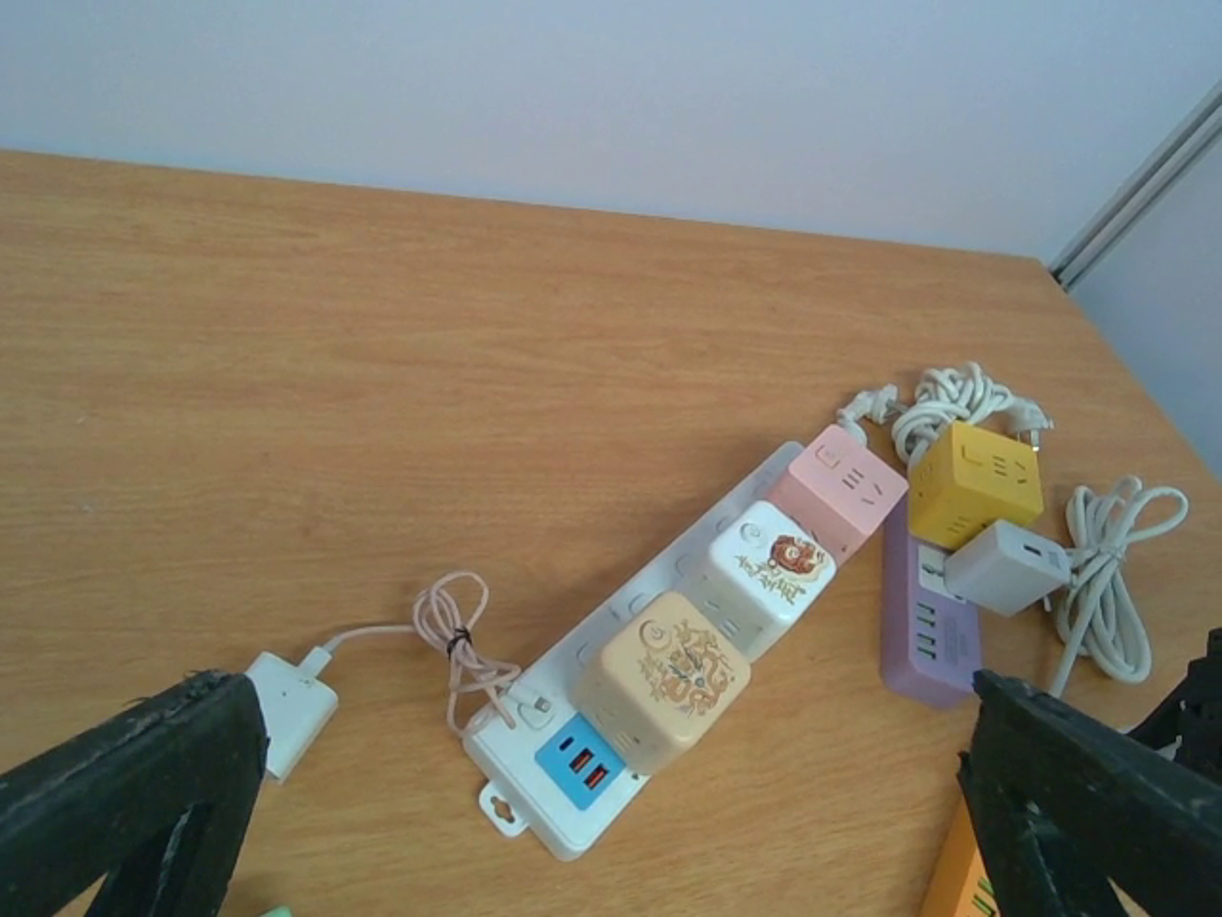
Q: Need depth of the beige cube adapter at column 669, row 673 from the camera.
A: Approximately 0.325 m.
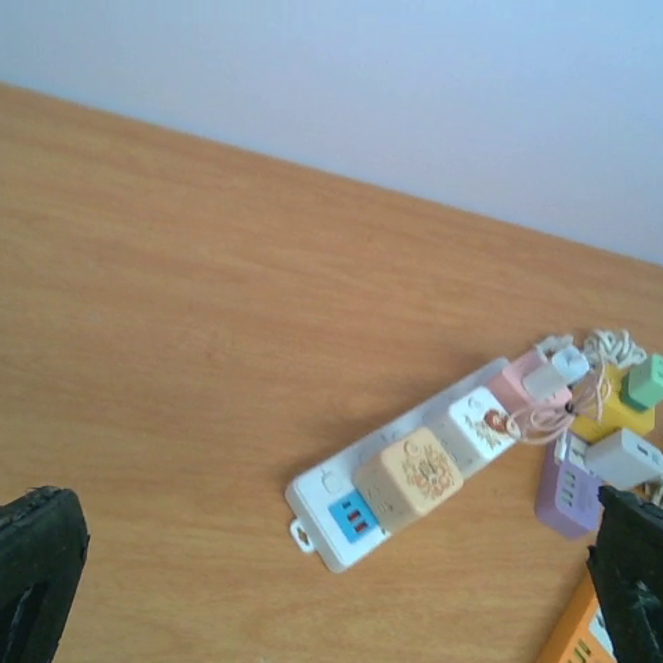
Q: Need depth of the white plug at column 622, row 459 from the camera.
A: Approximately 0.520 m.
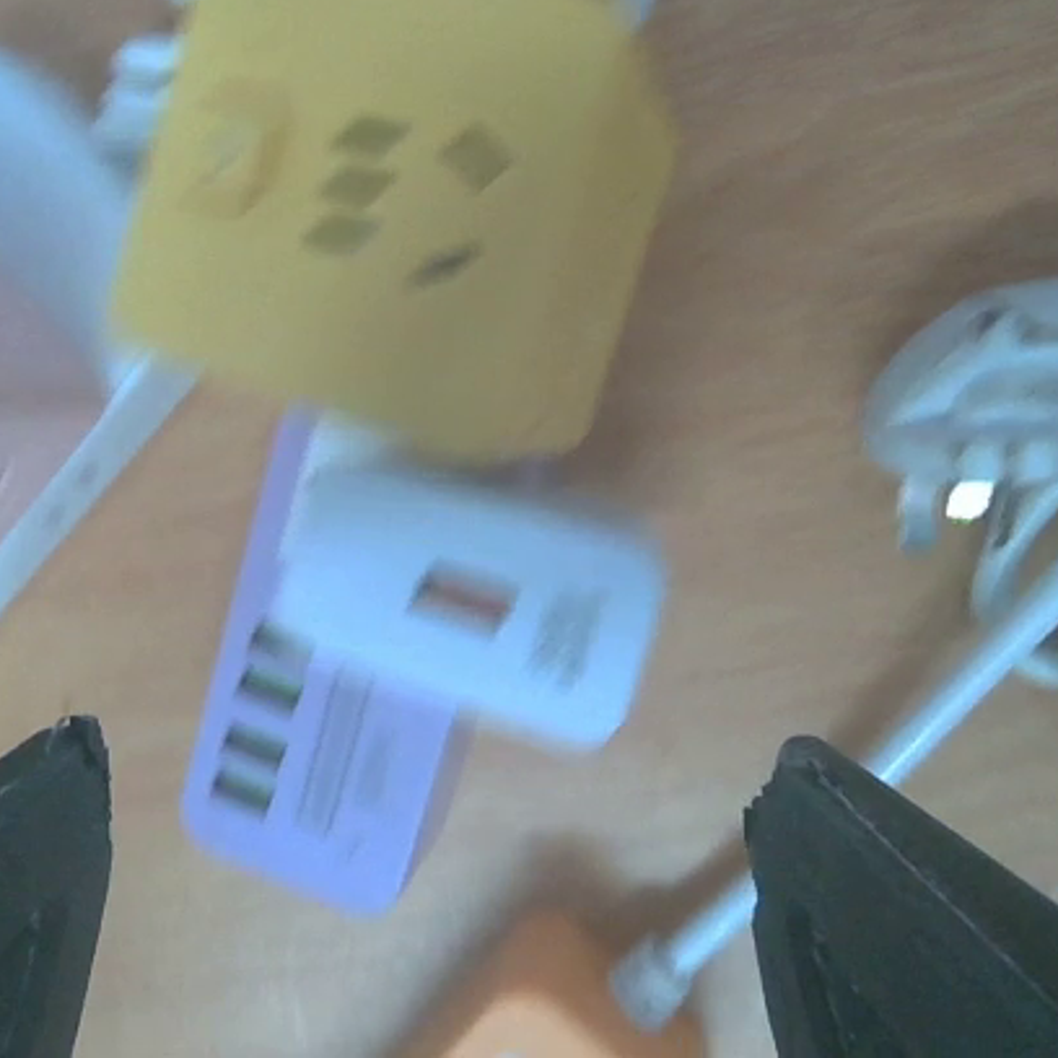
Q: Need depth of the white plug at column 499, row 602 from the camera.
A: Approximately 0.135 m.
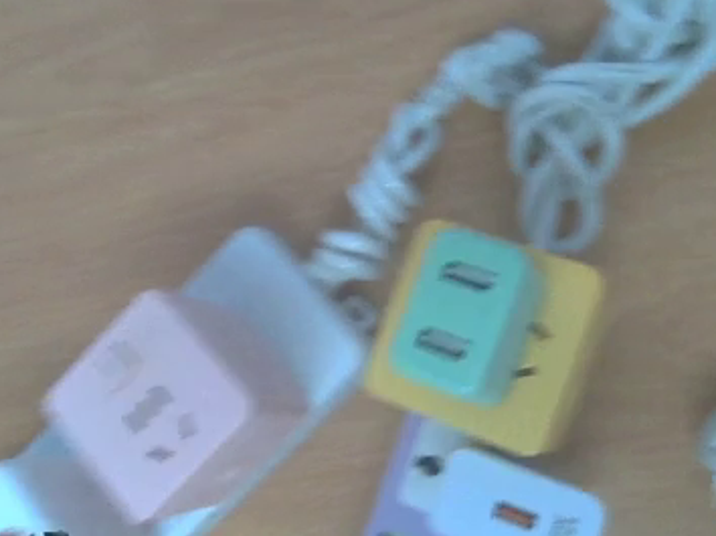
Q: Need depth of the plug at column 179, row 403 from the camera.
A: Approximately 0.265 m.
